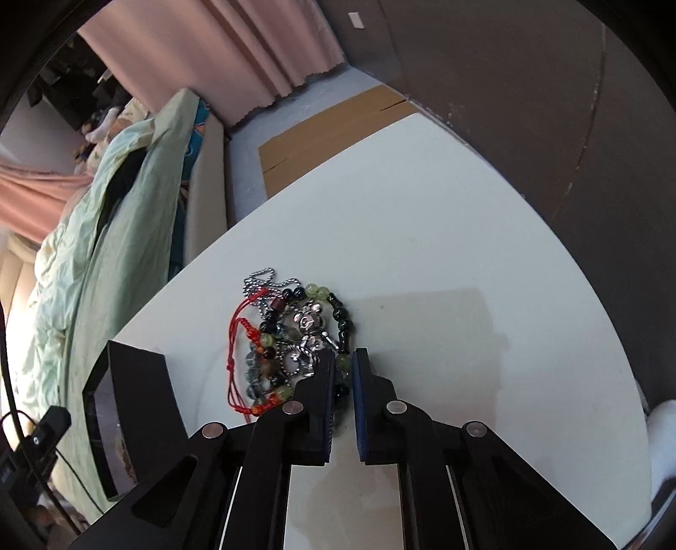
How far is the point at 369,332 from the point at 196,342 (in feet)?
0.450

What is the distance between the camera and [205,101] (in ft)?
3.197

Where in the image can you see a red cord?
(231, 347)

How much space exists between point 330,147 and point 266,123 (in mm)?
584

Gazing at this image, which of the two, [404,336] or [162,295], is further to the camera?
[162,295]

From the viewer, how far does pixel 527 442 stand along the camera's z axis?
0.082m

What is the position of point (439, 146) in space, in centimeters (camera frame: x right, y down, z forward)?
(6.7, -9.9, 15.0)

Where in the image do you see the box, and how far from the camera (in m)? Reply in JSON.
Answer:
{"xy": [126, 380], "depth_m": 0.135}

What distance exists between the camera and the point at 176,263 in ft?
1.614

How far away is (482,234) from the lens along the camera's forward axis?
0.402ft

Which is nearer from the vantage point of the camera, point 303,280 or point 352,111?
point 303,280

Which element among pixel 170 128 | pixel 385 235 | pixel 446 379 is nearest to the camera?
pixel 446 379

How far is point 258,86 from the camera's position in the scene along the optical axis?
1016 mm

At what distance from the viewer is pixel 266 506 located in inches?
1.63

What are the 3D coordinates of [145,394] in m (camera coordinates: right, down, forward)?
(-0.148, 0.078, 0.145)

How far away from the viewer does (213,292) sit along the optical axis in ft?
0.612

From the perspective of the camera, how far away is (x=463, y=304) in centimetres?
11.7

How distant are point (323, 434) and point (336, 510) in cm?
8.1

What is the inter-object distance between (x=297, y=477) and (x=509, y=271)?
0.518 feet
